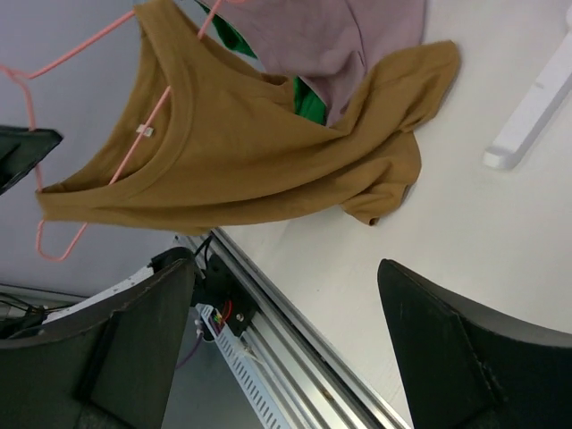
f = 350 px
How far do the arm's fingertips sit from the tan cloth at (229, 156)? Answer in mm. Format: JSON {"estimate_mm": 272}
